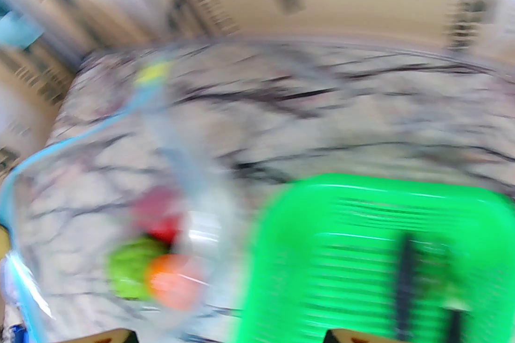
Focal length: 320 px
tool tip to the green basket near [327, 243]:
262 mm.
